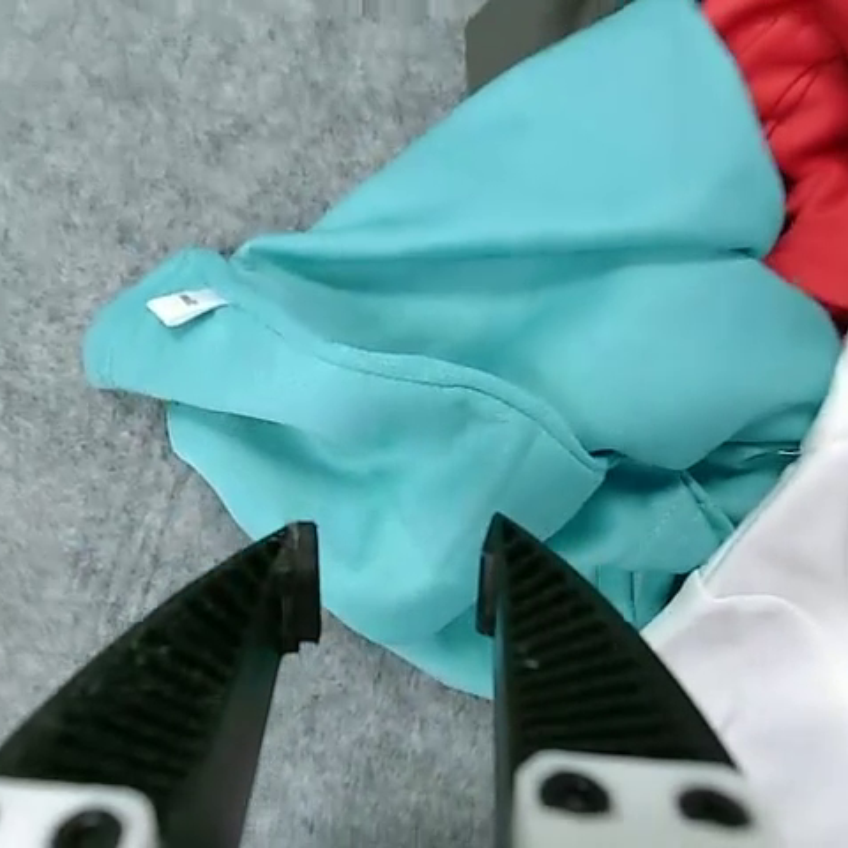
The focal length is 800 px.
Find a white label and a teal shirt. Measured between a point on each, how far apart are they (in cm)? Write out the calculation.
White label: at (184, 310), depth ≈ 18.9 cm
Teal shirt: at (511, 338), depth ≈ 19.4 cm
Difference in the image plane ≈ 7.8 cm
Depth difference = 19.4 − 18.9 = 0.5 cm
Distance = √(difference in the image plane² + depth difference²) = √(7.8² + 0.5²) = 7.8 cm
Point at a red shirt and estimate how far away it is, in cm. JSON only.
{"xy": [847, 159], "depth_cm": 19.9}
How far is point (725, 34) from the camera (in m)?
0.194
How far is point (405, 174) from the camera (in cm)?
19.8
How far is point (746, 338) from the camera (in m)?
0.183
